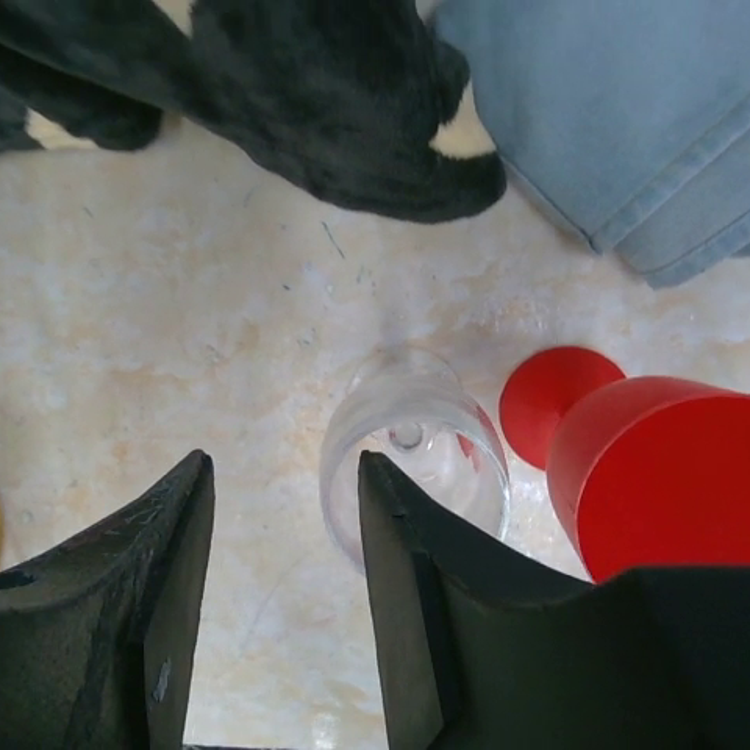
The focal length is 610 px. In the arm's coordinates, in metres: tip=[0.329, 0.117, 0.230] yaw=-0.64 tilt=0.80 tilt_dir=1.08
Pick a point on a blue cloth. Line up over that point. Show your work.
Blue cloth: at (646, 121)
Going straight down, the gripper lands at: (348, 382)
Gap right in the picture ≈ 0.144 m
Gap up in the picture ≈ 0.133 m
Picture right, in the arm's axes = (cos(yaw), sin(yaw)) = (cos(-0.64), sin(-0.64)) = (0.802, -0.597)
Picture up, in the arm's axes = (-sin(yaw), cos(yaw)) = (0.597, 0.802)
Move = gap right × picture right + gap up × picture up = 0.144 × (0.802, -0.597) + 0.133 × (0.597, 0.802) = (0.195, 0.021) m
Goal = tip + move = (0.329, 0.117) + (0.195, 0.021) = (0.524, 0.138) m
Distance to move = √(0.195² + 0.021²) = 0.196 m
Already lined up (within 0.02 m)? 0.196 ≥ 0.02, so no
